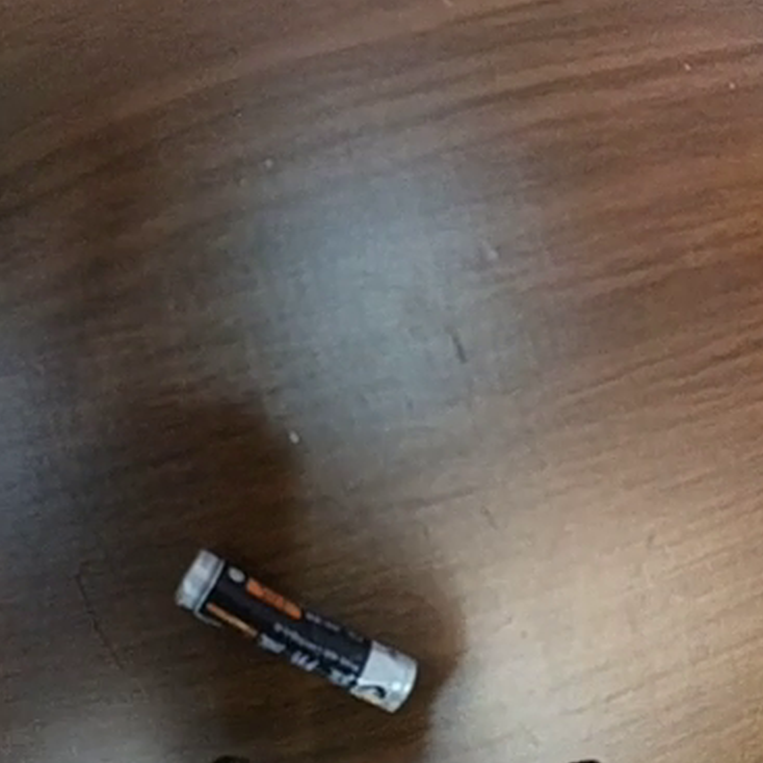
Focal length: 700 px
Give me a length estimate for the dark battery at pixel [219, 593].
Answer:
About 0.041 m.
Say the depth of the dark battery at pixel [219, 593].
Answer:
About 0.107 m.
